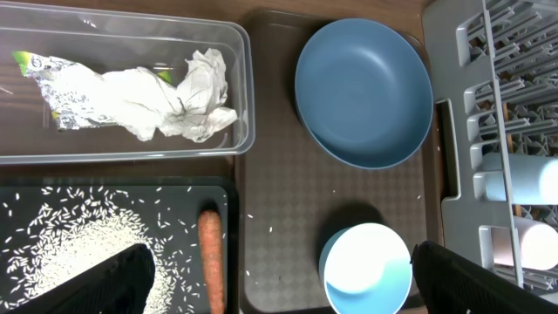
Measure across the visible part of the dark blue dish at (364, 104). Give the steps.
True span ≈ 19.3 cm
Edges: (296, 94), (432, 94)
Apparent span = 432 − 296 = 136 px
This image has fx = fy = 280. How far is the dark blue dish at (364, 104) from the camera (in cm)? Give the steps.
Depth = focal length × true span / apparent span = 280 × 19.3 / 136 = 39.7 cm
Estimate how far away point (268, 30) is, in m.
0.40
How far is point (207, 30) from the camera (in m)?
0.29
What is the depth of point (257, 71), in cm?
38.5
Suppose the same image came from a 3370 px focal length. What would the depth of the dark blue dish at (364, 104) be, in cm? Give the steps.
Depth = focal length × true span / apparent span = 3370 × 19.3 / 136 = 478.2 cm
